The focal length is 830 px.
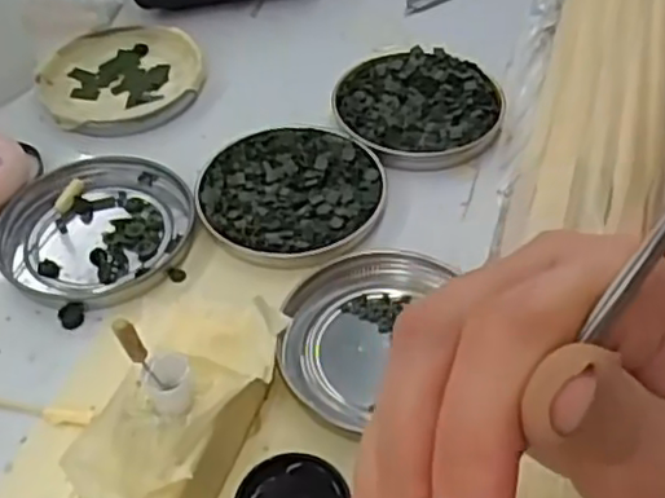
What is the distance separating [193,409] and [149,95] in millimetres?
208

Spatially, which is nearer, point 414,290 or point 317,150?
point 414,290

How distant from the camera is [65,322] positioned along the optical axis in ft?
1.030

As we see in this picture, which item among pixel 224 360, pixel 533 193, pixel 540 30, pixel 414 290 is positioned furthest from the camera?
pixel 540 30

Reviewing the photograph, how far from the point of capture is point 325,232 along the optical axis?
1.082 feet

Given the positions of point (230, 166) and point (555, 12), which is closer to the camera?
point (230, 166)

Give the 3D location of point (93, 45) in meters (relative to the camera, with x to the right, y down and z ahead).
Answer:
(-0.126, -0.107, 0.435)

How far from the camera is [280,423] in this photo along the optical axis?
0.921 ft

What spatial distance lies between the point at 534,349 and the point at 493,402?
0.49 inches

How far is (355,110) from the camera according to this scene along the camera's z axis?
386 millimetres

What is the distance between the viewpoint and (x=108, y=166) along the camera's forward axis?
36.6cm

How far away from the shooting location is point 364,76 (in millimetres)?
402

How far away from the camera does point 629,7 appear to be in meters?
0.447

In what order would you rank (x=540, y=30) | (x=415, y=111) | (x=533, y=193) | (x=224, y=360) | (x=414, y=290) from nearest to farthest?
(x=224, y=360), (x=414, y=290), (x=533, y=193), (x=415, y=111), (x=540, y=30)

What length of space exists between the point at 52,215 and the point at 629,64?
28.4cm

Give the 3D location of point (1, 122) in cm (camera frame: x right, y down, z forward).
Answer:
(-16.1, -6.2, 40.4)

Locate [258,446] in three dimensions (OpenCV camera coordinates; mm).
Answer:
(-25, 67, 279)

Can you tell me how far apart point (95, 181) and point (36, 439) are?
0.126 metres

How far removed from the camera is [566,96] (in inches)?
15.43

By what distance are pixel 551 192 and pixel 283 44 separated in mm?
193

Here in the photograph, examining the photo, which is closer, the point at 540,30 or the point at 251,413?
the point at 251,413

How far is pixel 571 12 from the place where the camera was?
442 mm

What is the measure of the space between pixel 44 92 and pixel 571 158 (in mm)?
258
